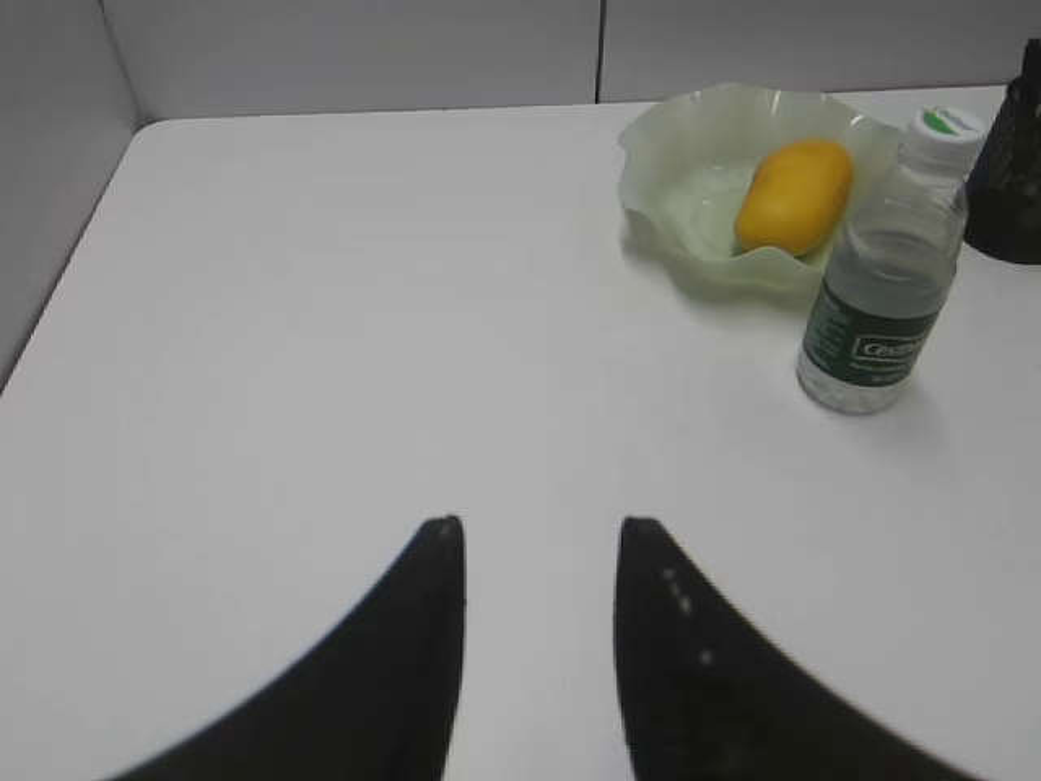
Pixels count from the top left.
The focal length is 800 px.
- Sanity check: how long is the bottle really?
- I'd guess 170 mm.
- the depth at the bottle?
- The camera is 400 mm from the bottle.
